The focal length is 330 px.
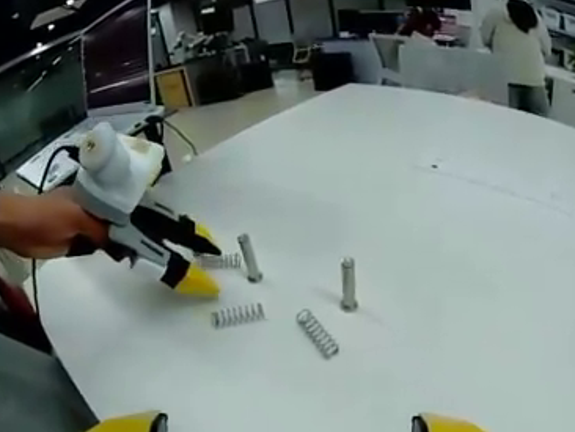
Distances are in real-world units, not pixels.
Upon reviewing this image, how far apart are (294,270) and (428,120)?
598 millimetres

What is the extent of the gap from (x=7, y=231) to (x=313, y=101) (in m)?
0.931

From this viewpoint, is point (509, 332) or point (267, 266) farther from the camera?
point (267, 266)

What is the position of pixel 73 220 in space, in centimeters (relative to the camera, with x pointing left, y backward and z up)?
(19.4, -25.9, 0.4)

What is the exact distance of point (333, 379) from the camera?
24.7cm

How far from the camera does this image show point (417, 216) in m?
0.422

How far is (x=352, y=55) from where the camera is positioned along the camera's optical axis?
14.033ft

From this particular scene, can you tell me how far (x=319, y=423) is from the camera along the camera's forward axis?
0.215 meters

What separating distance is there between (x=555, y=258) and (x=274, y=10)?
5.949 m

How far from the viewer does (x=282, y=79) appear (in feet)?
16.631

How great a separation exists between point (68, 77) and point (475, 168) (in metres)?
6.089

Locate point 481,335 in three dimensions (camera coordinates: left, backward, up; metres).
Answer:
(-0.180, -0.253, -0.102)

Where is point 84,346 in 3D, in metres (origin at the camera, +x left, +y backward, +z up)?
(0.238, -0.312, -0.141)

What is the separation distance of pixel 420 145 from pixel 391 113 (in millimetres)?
237

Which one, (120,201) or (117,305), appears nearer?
(120,201)

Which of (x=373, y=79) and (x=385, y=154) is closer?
(x=385, y=154)

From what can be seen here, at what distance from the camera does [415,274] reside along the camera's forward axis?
0.334 meters

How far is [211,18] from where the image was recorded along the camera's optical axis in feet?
15.474

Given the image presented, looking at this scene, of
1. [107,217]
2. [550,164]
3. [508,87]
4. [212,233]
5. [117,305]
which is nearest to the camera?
[107,217]

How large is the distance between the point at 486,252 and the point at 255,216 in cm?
31.4

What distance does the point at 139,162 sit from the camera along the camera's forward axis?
10.35 inches

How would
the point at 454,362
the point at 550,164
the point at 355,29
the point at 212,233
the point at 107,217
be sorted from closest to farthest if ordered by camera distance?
the point at 454,362 → the point at 107,217 → the point at 212,233 → the point at 550,164 → the point at 355,29

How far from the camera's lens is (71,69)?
4.434 metres
